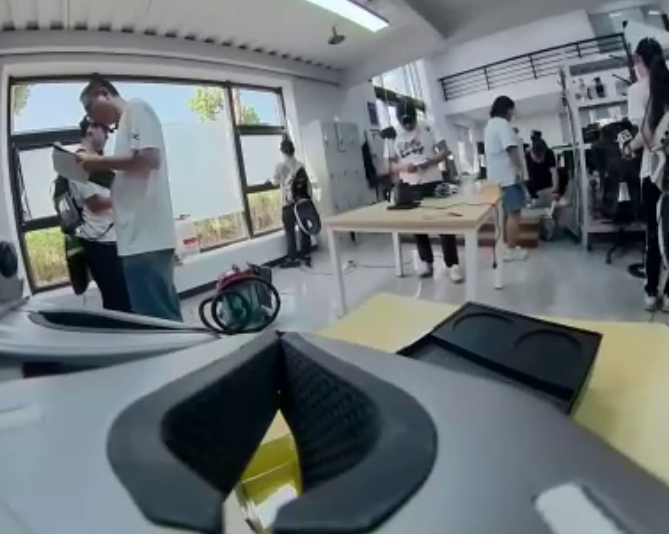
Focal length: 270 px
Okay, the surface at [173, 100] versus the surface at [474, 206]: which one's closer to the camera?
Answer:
The surface at [474, 206]
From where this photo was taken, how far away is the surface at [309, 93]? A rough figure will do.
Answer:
~9.0 m
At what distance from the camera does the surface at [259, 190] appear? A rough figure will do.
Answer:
~9.0 m
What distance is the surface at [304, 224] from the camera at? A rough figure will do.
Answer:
~8.5 m
